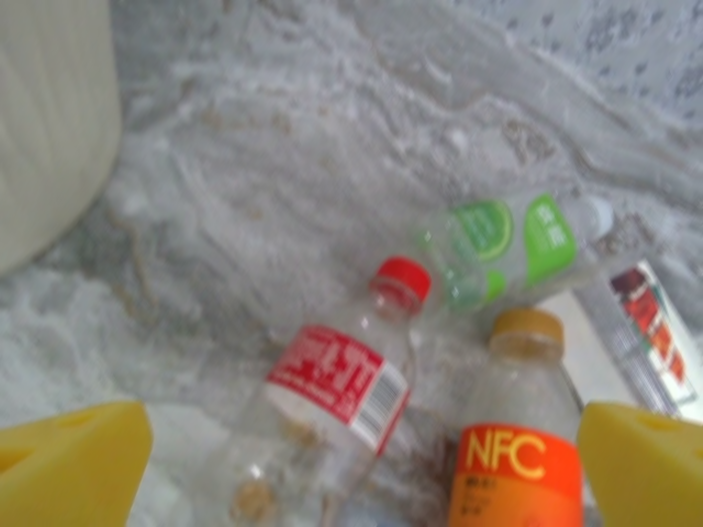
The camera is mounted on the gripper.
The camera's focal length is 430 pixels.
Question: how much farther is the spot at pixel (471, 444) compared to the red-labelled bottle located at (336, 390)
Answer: 1.5 inches.

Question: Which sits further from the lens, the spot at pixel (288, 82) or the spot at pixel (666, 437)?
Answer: The spot at pixel (288, 82).

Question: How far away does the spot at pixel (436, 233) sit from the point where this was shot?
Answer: 9.0 inches.

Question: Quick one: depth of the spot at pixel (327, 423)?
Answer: 6.6 inches.

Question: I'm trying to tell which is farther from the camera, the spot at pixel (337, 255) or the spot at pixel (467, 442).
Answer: The spot at pixel (337, 255).

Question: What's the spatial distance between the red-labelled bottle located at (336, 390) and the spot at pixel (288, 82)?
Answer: 9.1 inches.

